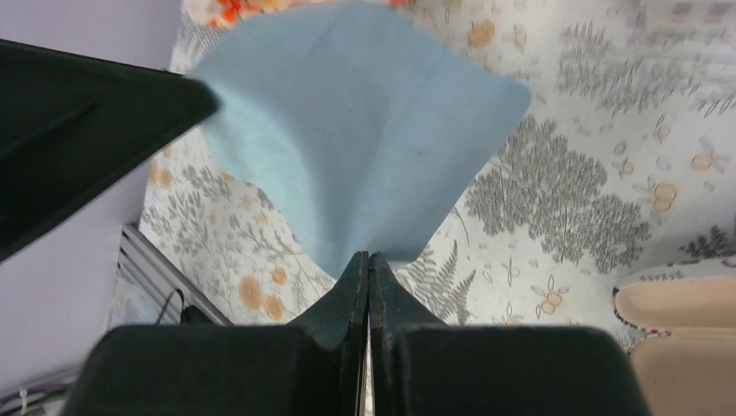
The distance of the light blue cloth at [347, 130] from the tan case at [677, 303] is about 22.4 cm.
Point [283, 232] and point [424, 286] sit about 16.9 cm from each other.
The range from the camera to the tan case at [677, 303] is 22.3 cm.
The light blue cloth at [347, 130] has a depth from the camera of 15.2 cm.
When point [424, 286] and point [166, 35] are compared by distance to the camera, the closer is point [424, 286].
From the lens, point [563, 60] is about 25.0 cm away.
